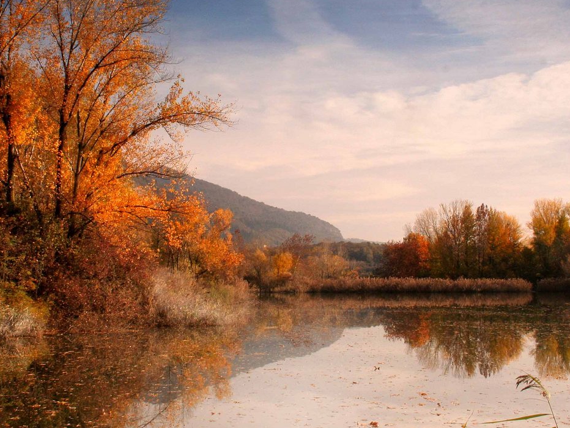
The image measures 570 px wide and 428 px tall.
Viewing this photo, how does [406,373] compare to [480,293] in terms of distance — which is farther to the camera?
[480,293]

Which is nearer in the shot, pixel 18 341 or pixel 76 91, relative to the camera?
pixel 18 341

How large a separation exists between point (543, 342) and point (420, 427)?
401 inches

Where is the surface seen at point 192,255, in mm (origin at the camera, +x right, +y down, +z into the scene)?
(-5863, 2642, 37817)

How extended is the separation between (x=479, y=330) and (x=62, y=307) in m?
13.8

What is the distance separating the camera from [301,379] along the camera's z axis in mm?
11898

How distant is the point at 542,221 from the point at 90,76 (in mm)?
52131

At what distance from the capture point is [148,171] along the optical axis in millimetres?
20102

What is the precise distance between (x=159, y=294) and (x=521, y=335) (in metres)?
12.2

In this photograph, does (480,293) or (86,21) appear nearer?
(86,21)

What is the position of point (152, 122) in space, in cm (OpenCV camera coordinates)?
(-444, -306, 1975)

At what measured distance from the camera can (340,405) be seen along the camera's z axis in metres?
9.71

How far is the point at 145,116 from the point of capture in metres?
19.8

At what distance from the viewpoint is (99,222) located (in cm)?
1928

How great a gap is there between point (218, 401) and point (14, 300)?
9756 mm

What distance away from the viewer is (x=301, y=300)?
1562 inches

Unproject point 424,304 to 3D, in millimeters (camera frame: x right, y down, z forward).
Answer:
(8021, 5204, 34108)

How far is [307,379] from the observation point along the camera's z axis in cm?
1197

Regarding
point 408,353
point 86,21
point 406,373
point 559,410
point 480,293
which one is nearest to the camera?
point 559,410

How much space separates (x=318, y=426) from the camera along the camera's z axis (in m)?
8.47

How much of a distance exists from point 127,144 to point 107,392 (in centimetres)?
1140

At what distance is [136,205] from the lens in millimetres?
19689

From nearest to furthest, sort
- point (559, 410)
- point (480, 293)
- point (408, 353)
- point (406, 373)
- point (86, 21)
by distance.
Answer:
1. point (559, 410)
2. point (406, 373)
3. point (408, 353)
4. point (86, 21)
5. point (480, 293)
